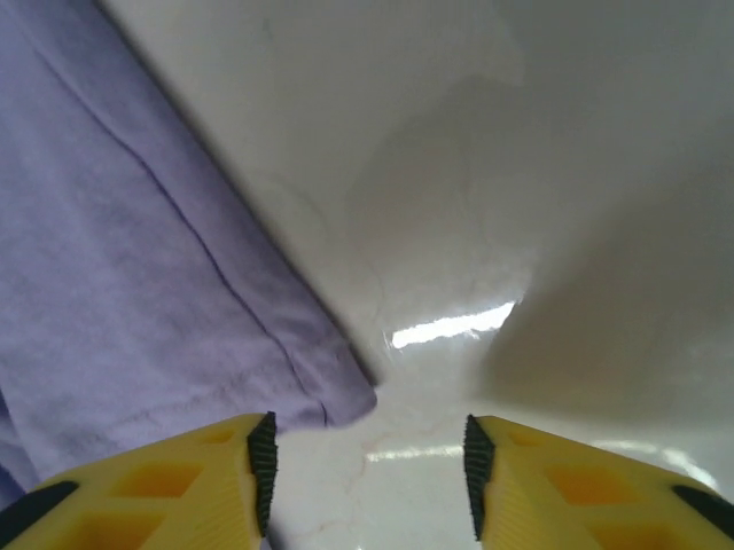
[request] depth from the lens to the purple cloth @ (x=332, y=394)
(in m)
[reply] 0.113 m
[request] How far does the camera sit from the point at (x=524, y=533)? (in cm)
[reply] 6.2 cm
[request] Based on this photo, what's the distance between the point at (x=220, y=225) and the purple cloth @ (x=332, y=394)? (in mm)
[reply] 49 mm
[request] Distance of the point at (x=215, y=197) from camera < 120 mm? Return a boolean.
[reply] true
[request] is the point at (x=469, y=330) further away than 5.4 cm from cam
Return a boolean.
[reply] true
